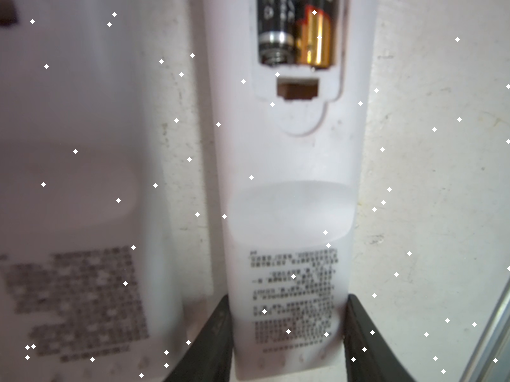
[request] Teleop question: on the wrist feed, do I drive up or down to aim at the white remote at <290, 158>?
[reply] Up, in the image.
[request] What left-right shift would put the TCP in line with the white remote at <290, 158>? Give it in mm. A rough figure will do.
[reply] Should be 2 mm to the right.
